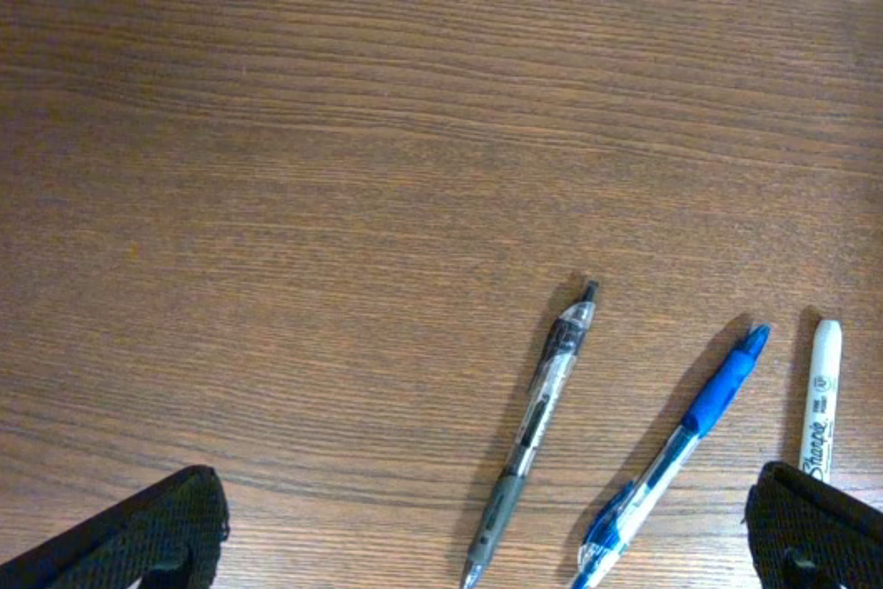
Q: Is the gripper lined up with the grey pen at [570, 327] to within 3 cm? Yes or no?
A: No
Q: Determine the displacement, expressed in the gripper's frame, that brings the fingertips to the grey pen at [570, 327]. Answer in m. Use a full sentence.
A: In the end effector's own frame, reaching the grey pen at [570, 327] takes a move of 0.033 m right, 0.040 m down and 0.134 m forward.
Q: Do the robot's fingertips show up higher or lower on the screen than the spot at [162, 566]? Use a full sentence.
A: The robot's fingertips are higher in the frame.
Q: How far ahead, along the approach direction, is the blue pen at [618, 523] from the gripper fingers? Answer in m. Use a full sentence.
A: The approach depth from the fingertips to the blue pen at [618, 523] is about 0.095 m.
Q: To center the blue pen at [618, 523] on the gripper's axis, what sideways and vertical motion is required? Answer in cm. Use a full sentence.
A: The in-plane displacement from the gripper axis to the blue pen at [618, 523] amounts to 5.3 cm right and 11.4 cm down.
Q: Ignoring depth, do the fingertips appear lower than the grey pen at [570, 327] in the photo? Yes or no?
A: Yes.
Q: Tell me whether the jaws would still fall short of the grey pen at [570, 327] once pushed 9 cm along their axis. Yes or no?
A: Yes
